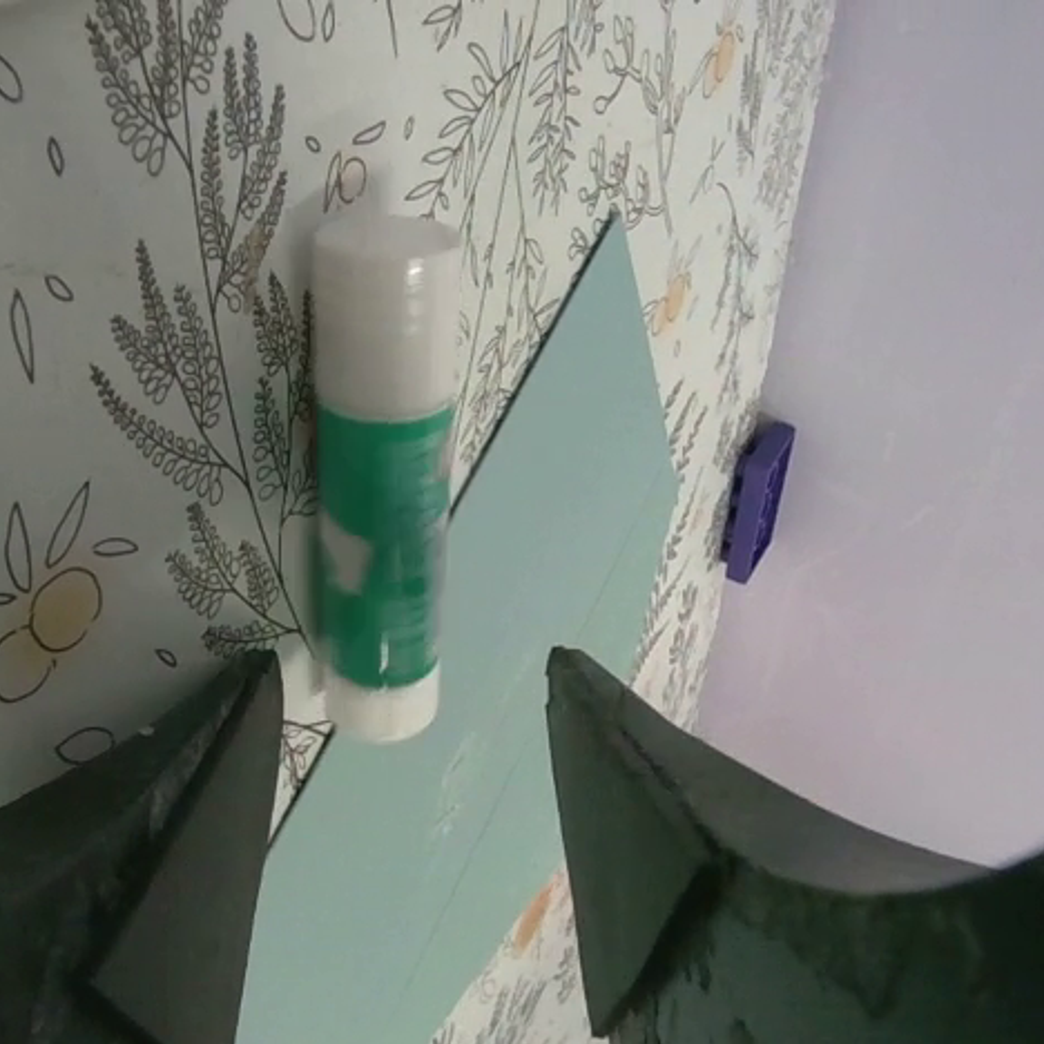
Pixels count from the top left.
> Width across the glue stick seen at (382,255), please.
1.9 cm
> How far is the glue stick seen at (382,255) from me, looking through this camera?
11.7 cm
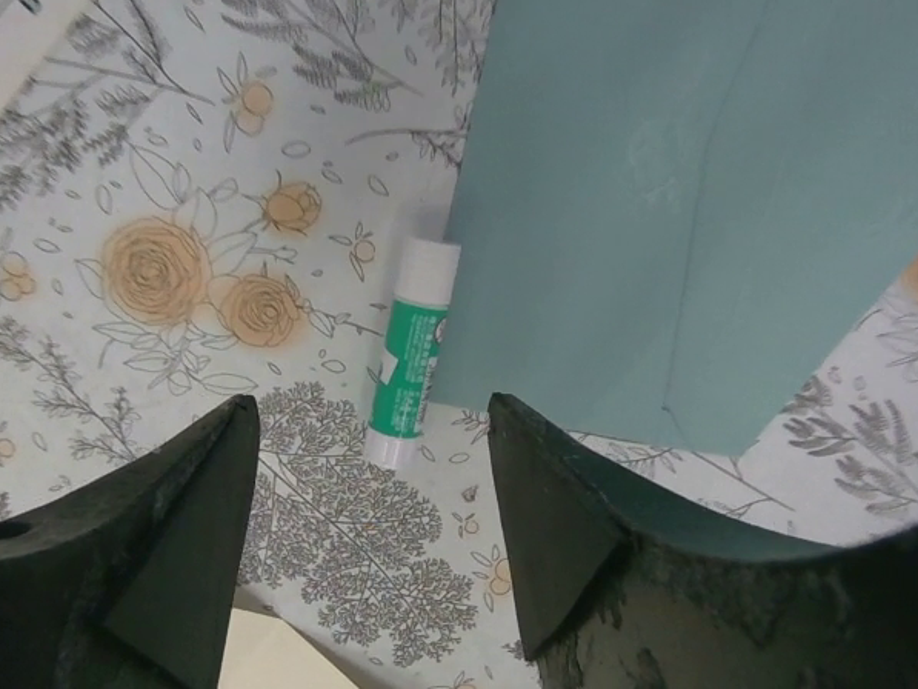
> How far is the teal envelope seen at (715,173) from me, looking through this camera?
23.2 cm
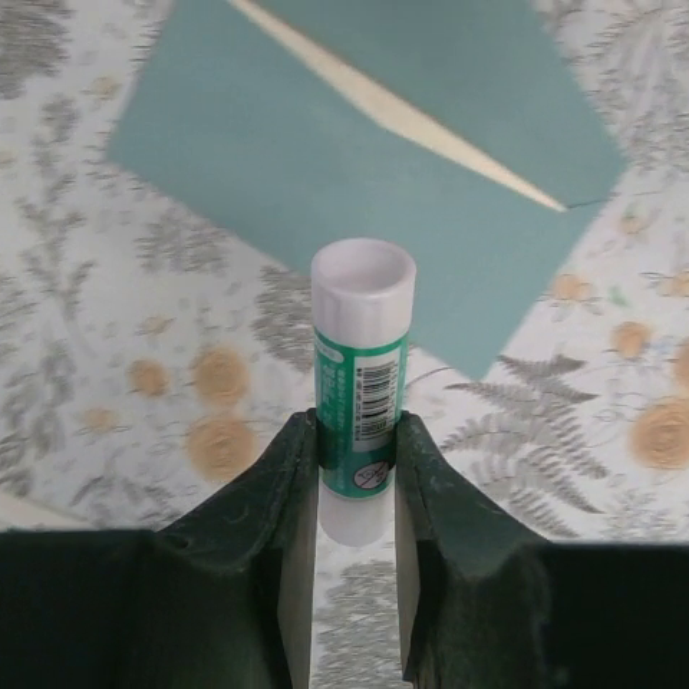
> How far is the teal envelope seen at (238,132) from me, looking through this camera?
29.7 cm
